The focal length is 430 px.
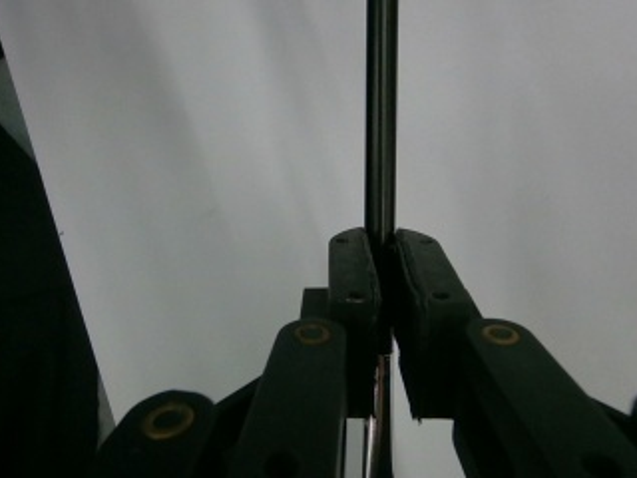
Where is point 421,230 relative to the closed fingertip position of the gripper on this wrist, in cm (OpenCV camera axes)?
(3.3, -1.1, 9.0)

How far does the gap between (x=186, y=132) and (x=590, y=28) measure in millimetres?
204

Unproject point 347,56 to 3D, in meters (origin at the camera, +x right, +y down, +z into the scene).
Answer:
(0.014, -0.089, 0.210)

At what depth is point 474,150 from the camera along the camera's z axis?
202mm

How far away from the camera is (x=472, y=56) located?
0.676 ft

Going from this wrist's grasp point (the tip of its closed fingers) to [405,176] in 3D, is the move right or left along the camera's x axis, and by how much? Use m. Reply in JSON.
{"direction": "right", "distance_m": 0.026}

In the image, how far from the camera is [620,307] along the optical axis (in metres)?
0.192

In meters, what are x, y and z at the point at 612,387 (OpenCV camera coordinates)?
(0.135, 0.068, 0.190)

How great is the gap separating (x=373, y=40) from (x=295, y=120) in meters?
0.130

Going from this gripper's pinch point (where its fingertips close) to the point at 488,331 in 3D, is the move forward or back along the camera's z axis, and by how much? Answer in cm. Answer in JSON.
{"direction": "back", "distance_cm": 4.3}

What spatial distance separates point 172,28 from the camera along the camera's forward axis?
0.710ft

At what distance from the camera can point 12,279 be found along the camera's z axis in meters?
0.239

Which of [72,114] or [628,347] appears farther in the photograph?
[72,114]

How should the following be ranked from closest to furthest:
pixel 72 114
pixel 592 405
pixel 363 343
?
pixel 592 405
pixel 363 343
pixel 72 114

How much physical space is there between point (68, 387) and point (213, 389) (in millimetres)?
104

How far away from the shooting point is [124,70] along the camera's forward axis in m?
0.216

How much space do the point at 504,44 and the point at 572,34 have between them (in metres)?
0.034

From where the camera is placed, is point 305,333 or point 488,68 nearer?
point 305,333

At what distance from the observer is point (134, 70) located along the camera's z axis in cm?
21.6

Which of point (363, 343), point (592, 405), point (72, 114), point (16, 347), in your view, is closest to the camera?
point (592, 405)

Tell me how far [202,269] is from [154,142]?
66 millimetres

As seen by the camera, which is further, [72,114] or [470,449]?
[72,114]

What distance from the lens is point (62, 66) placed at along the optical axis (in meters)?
0.219

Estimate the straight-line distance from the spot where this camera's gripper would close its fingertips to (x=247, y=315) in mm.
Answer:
108

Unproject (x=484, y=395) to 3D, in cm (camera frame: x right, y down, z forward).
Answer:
(2.4, 2.2, 6.0)

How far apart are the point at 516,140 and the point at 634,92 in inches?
2.47

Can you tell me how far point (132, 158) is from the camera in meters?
0.213
